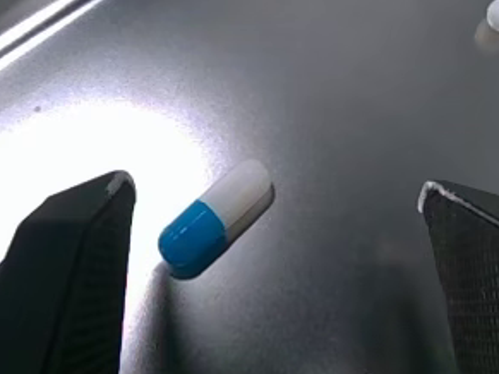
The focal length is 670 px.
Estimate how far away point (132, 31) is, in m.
0.138
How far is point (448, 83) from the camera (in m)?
0.130
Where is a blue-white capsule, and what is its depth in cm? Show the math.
Position in the image: (191, 242)
Edge pixels: (168, 264), (268, 172)
Size in pixels = √((268 − 168)² + (264 − 172)²) = 136 px
Real size ≈ 2.4 cm
Distance from the camera = focal length × real size / size in pixels = 670 × 2.4 / 136 = 11.8 cm
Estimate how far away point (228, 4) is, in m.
0.140
